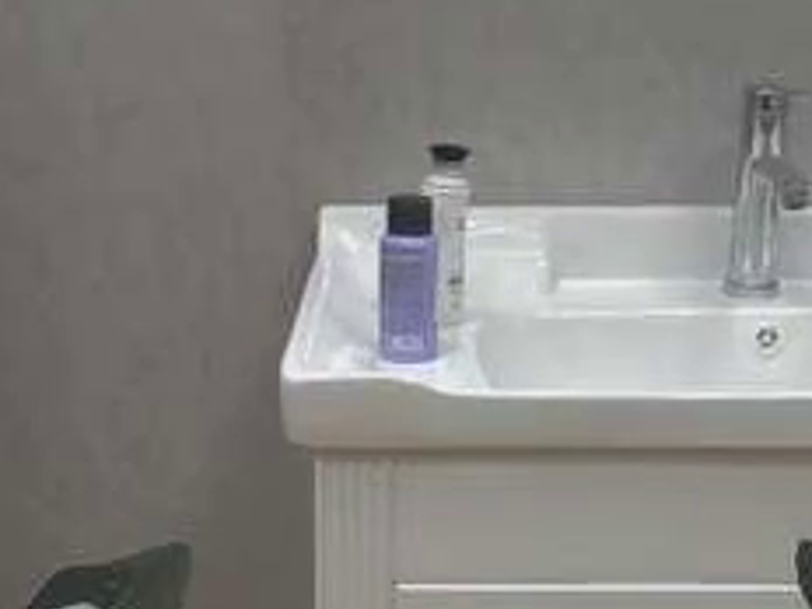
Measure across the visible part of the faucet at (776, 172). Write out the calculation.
True size ≈ 18.9 cm
Edges: (761, 296), (787, 87)
Size in the image = sqrt((787 - 761)^2 + (296 - 87)^2) = 211 px
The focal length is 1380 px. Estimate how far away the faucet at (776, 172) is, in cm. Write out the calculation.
Depth = focal length * true size / size in the image = 1380 * 18.9 / 211 = 123.6 cm
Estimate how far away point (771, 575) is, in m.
0.891
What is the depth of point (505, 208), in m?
1.302
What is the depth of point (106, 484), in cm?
135.6
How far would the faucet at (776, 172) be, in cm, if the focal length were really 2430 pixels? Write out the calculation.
Depth = focal length * true size / size in the image = 2430 * 18.9 / 211 = 217.7 cm
